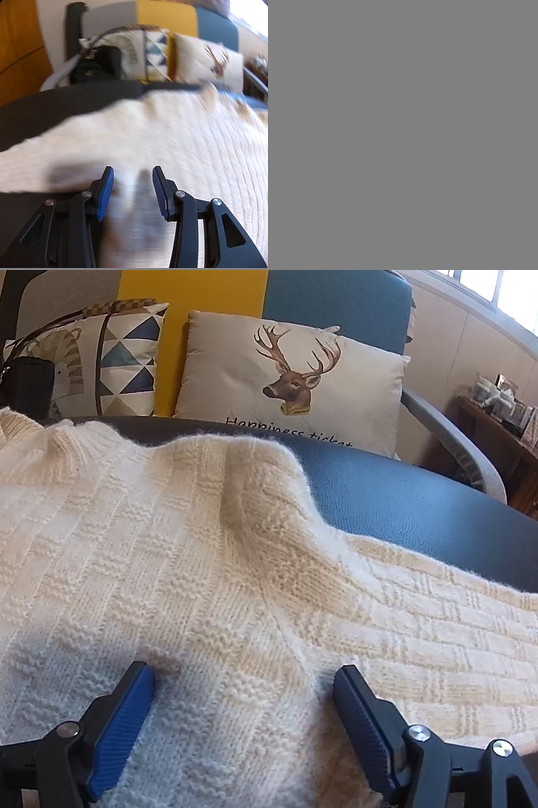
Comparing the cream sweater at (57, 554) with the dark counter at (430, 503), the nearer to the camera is the cream sweater.
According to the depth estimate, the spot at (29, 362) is 18 inches from the camera.
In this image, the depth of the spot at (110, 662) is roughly 4 inches.
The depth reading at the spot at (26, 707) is 3 inches.
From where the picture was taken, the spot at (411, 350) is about 35 inches away.
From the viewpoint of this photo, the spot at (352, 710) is 3 inches away.
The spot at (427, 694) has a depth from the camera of 4 inches.
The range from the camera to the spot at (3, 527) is 5 inches.
